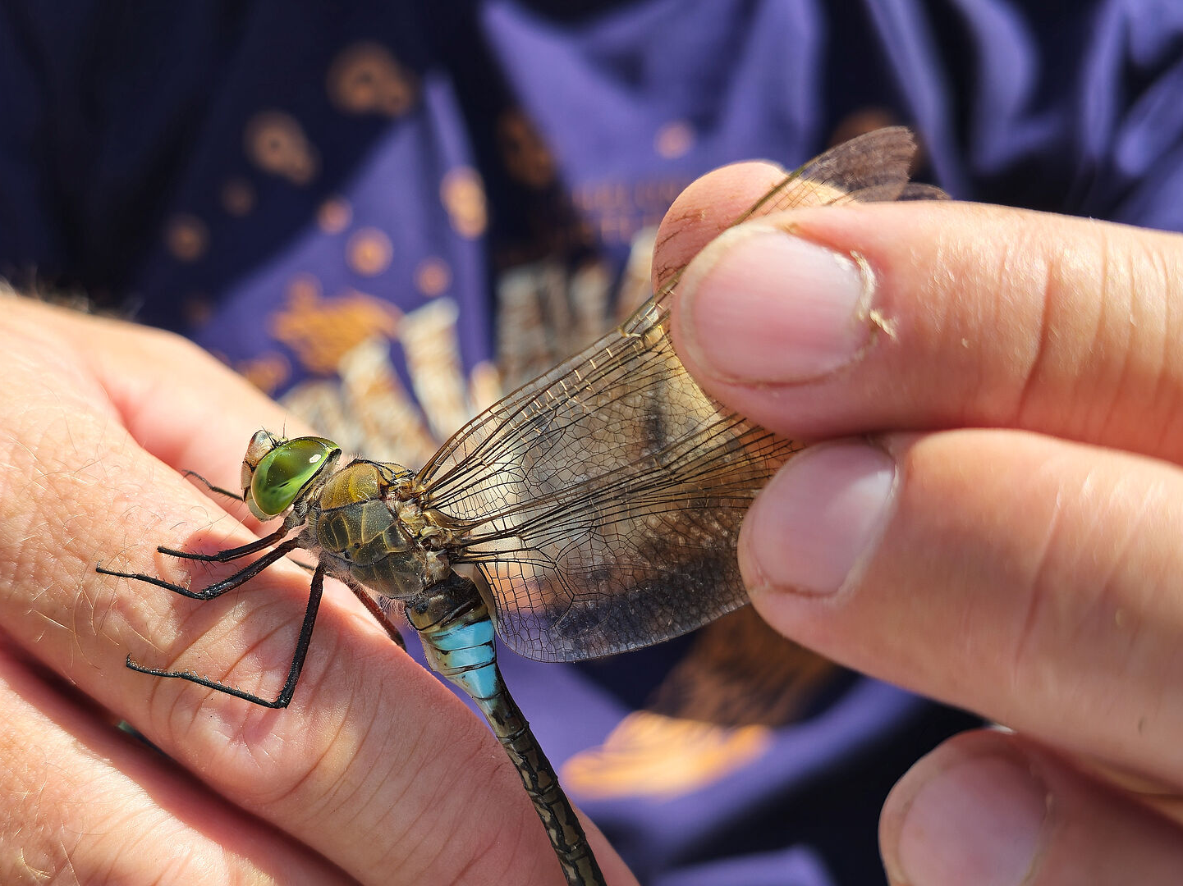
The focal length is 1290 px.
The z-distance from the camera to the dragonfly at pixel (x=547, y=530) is 12.7 centimetres.
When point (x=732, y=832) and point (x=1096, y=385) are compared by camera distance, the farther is point (x=732, y=832).
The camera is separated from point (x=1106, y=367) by 8.7 centimetres.
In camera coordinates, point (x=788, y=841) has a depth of 17.1 centimetres.
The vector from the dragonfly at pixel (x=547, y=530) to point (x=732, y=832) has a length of 6.3 centimetres.
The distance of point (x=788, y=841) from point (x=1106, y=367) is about 9.8 centimetres.
